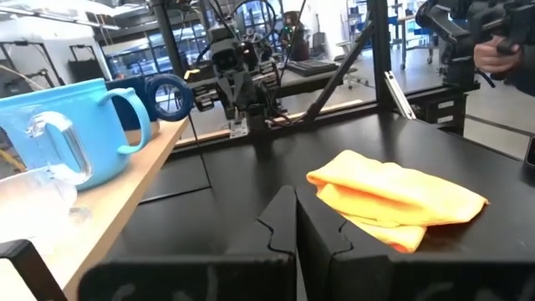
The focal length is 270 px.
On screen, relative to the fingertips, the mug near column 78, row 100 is higher.
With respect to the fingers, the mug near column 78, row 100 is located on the left.
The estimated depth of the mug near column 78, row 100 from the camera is 222 mm.
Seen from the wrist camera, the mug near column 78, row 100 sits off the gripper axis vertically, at 20 mm up.
